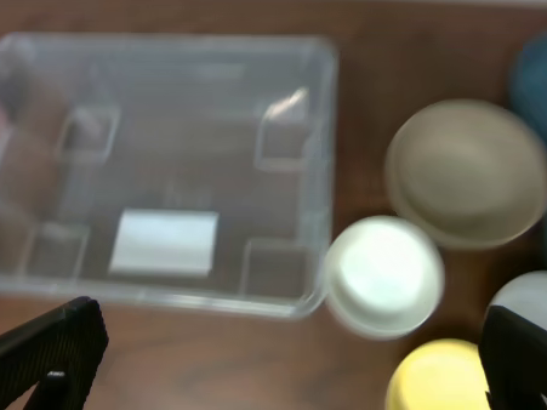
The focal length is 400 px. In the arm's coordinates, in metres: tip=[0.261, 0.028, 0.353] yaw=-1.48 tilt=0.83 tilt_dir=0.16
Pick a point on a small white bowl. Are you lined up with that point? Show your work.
Small white bowl: pixel (382, 258)
Spot straight below the gripper: (314, 352)
Offset right in the picture ≈ 0.081 m
Offset up in the picture ≈ 0.100 m
Picture right, in the arm's axes = (cos(yaw), sin(yaw)) = (cos(-1.48), sin(-1.48)) = (0.091, -0.996)
Picture up, in the arm's axes = (-sin(yaw), cos(yaw)) = (0.996, 0.091)
Move = offset right × picture right + offset up × picture up = 0.081 × (0.091, -0.996) + 0.100 × (0.996, 0.091) = (0.107, -0.072) m
Goal = tip + move = (0.261, 0.028) + (0.107, -0.072) = (0.368, -0.044) m
Length of the move = √(0.107² + (-0.072)²) = 0.129 m
Lined up (within 0.02 m)? 0.129 ≥ 0.02, so no
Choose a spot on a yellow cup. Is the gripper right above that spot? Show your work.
Yellow cup: pixel (439, 379)
Spot straight below the gripper: (314, 352)
Offset right in the picture ≈ 0.130 m
Offset up in the picture ≈ -0.026 m
Picture right, in the arm's axes = (cos(yaw), sin(yaw)) = (cos(-1.48), sin(-1.48)) = (0.091, -0.996)
Picture up, in the arm's axes = (-sin(yaw), cos(yaw)) = (0.996, 0.091)
Move = offset right × picture right + offset up × picture up = 0.130 × (0.091, -0.996) + (-0.026) × (0.996, 0.091) = (-0.014, -0.132) m
Goal = tip + move = (0.261, 0.028) + (-0.014, -0.132) = (0.247, -0.104) m
Length of the move = √((-0.014)² + (-0.132)²) = 0.133 m
Lined up (within 0.02 m)? 0.133 ≥ 0.02, so no
